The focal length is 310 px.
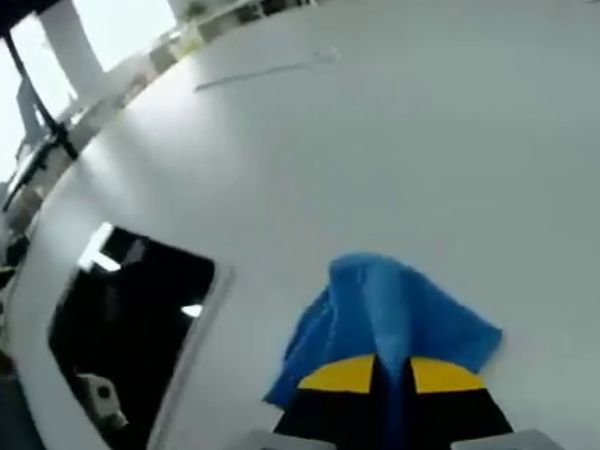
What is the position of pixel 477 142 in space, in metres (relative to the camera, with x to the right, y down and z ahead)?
(0.123, -0.060, 0.188)

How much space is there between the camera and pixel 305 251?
0.605 feet

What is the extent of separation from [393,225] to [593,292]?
0.388ft

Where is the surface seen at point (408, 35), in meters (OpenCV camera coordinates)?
(0.144, -0.282, 0.374)

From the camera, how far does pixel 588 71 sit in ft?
0.65

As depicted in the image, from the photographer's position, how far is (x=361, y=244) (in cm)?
17.2

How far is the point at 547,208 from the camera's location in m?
0.14

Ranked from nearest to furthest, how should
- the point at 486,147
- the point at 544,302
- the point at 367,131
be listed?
the point at 544,302 → the point at 486,147 → the point at 367,131

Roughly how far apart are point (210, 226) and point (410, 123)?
0.583 ft

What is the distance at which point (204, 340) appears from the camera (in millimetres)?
171

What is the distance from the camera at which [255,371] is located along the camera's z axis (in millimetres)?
147

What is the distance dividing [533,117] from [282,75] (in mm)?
332

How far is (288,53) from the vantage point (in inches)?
18.87

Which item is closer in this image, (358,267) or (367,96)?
(358,267)

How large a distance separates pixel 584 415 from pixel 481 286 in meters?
0.08

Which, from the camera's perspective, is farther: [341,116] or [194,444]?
[341,116]

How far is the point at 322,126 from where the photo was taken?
0.27m

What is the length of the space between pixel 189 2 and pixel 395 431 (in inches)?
185.13

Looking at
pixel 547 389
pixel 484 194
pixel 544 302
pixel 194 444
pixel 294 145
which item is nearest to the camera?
pixel 547 389

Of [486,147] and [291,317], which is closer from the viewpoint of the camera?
[291,317]

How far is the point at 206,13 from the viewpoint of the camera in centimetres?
336.6

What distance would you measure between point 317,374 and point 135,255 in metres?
0.22

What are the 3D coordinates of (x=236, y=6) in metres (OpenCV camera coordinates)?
(-0.975, -2.673, 3.141)
